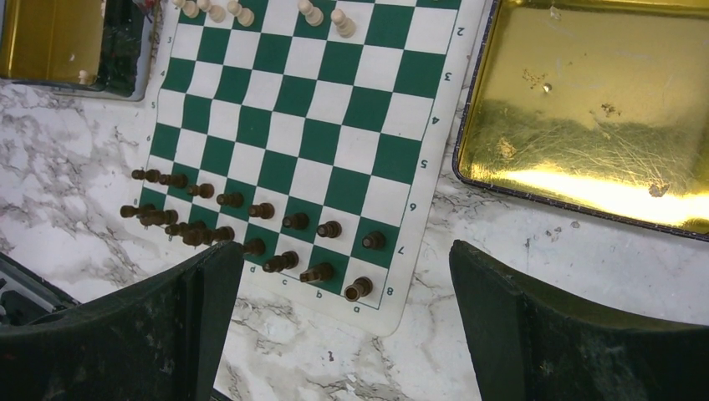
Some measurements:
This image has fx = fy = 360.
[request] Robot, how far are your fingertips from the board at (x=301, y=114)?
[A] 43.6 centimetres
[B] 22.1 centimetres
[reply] B
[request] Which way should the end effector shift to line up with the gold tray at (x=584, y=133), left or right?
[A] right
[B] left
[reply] A
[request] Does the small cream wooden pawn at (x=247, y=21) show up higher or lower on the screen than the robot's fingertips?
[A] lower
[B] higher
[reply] B
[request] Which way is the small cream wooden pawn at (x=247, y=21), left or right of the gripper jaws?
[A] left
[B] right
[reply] A
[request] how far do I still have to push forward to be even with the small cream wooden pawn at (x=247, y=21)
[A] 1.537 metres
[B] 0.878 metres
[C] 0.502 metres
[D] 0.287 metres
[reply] D
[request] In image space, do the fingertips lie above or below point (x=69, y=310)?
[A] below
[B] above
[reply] B
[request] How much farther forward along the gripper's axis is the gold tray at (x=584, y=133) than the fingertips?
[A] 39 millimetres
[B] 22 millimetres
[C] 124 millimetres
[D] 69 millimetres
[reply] C
